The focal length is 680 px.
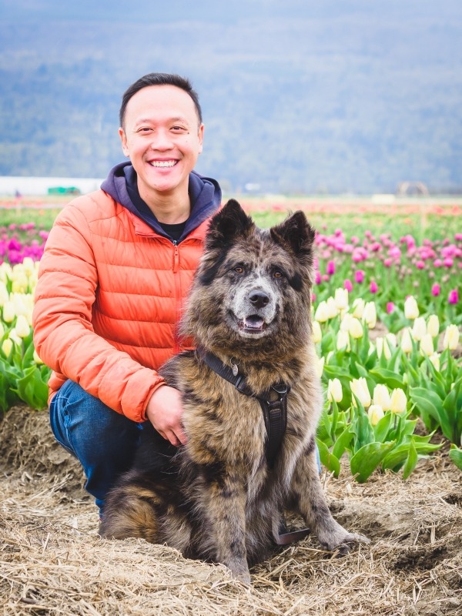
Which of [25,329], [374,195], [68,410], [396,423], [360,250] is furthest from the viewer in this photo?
[374,195]

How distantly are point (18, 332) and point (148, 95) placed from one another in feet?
6.80

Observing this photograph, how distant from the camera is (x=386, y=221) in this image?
1213 centimetres

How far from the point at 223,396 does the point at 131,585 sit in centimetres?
80

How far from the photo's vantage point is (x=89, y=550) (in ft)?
8.38

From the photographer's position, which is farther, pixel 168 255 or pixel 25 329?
pixel 25 329

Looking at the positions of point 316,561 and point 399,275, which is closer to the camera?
point 316,561

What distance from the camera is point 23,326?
448 cm

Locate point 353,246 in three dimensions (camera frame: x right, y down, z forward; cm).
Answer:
(142, -72, 791)

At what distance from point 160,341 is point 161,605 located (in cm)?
134

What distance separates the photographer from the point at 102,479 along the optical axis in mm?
3281

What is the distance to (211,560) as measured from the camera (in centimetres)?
275

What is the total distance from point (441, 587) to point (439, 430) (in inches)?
77.4

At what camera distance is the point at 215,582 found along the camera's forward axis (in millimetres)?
2398

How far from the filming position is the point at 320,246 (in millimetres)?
7996

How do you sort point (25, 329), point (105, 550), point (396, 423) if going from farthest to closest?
point (25, 329), point (396, 423), point (105, 550)

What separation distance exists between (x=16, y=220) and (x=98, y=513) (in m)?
6.66

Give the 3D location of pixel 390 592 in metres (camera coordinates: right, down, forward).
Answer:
(0.58, 1.05, 2.51)

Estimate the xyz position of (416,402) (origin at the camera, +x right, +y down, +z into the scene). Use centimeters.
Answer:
(109, 56, 402)

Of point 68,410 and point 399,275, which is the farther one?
point 399,275

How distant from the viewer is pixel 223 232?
9.18 ft

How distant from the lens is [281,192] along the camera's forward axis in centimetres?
1791

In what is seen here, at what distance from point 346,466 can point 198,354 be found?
1.47 metres
